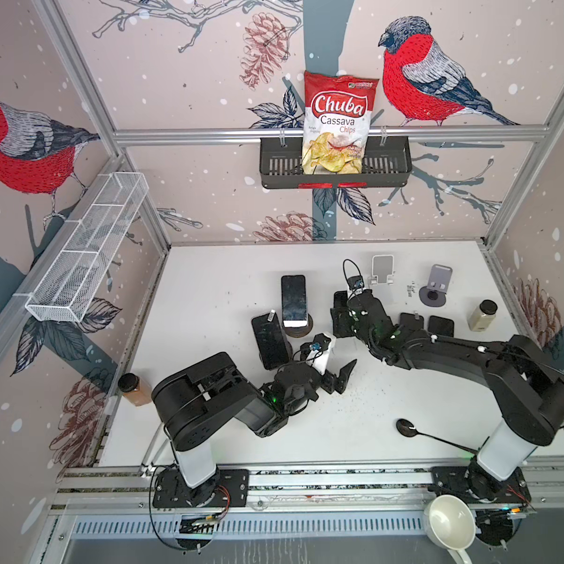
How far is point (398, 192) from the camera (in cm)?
114.2
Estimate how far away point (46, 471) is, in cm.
73.5
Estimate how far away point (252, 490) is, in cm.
75.3
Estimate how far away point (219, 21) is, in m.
0.781
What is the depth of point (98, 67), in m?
0.820
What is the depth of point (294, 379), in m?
0.680
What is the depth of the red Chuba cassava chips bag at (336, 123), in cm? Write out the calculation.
Opposite edges: (329, 172), (342, 74)
Actual span: about 23.6 cm
Apparent span = sqrt((342 - 329)^2 + (172 - 74)^2) = 99 px
Focal length: about 340 px
Depth = focal length * actual span / apparent span = 340 * 23.6 / 99 = 81.1 cm
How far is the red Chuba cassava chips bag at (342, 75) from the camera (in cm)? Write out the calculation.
Opposite edges: (305, 71), (378, 79)
Actual span: about 18.1 cm
Apparent span = sqrt((378 - 305)^2 + (79 - 71)^2) = 73 px
Depth = focal length * actual span / apparent span = 340 * 18.1 / 73 = 84.3 cm
